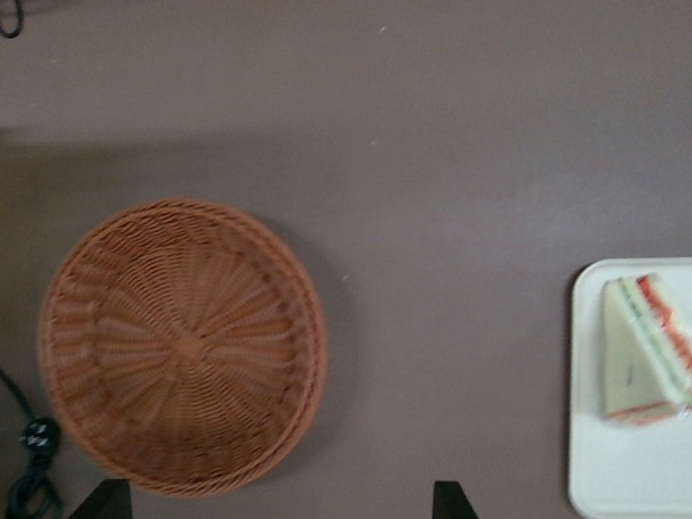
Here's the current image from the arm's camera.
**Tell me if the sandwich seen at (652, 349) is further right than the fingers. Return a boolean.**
true

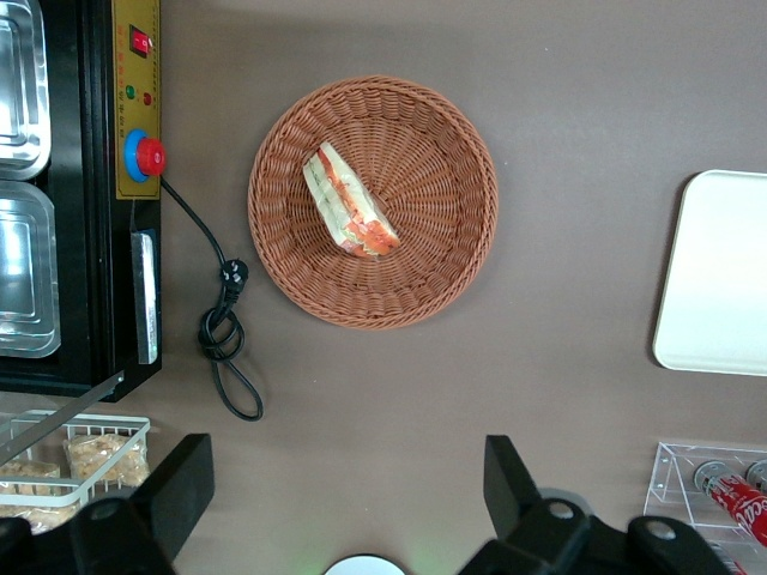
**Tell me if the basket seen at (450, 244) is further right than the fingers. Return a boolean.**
true

